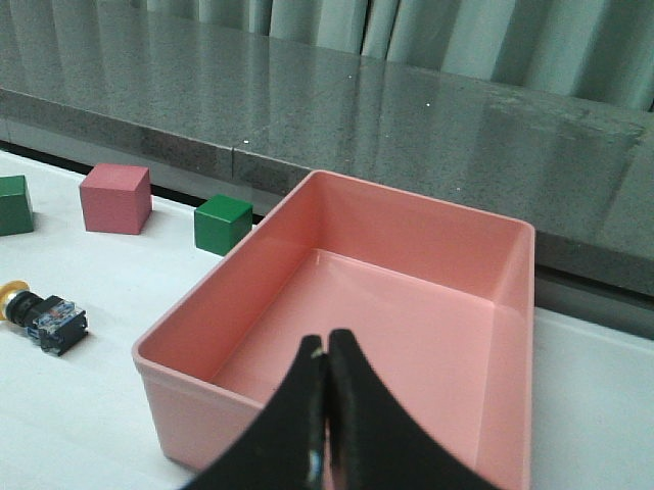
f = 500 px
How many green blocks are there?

There are two green blocks.

depth from camera for point x=91, y=379

About 41.0 cm.

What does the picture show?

An empty pink bin sits on a white surface near some colored blocks and a small black device, with a dark gripper in the foreground.

Point x=581, y=266 is how far from the camera?

About 51.6 cm.

From where the camera sits, does point x=335, y=274 lie nearer than point x=207, y=454?

No.

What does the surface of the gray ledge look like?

Speckled, like polished stone

Depth-wise, which is further back, the pink bin near x=185, y=338 or point x=485, y=173?

Point x=485, y=173.

